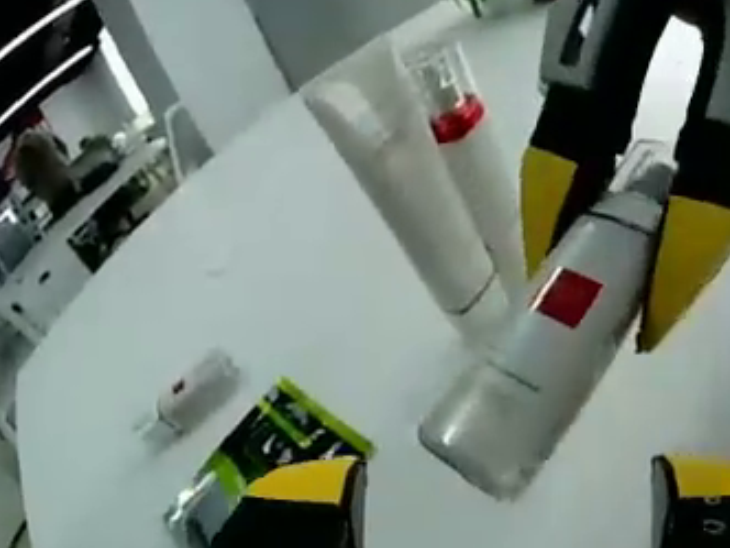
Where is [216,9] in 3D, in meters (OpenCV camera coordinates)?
(-1.043, -1.604, 2.527)

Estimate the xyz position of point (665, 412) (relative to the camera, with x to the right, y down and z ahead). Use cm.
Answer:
(14.4, 7.2, 18.9)

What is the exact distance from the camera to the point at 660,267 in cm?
10.6

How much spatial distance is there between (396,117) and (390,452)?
0.612 feet

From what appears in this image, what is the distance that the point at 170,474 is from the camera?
13.84 inches

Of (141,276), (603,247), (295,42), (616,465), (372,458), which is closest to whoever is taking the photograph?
(603,247)

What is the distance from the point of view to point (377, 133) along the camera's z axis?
0.694ft

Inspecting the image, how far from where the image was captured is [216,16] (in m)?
2.54

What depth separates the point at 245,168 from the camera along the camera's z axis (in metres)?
0.89

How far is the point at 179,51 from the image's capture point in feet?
7.99

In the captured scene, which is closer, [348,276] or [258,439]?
[258,439]

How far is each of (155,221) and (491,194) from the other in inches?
36.19

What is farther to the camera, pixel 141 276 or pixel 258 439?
pixel 141 276

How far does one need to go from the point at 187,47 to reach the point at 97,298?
221.5 centimetres

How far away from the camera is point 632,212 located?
0.12m

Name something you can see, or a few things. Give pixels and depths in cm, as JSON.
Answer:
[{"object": "table", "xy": [278, 249], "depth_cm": 54.2}, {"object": "red-labelled tube", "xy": [542, 348], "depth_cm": 10.7}]

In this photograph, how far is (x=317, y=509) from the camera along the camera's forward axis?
0.09 meters

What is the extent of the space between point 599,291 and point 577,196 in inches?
1.36
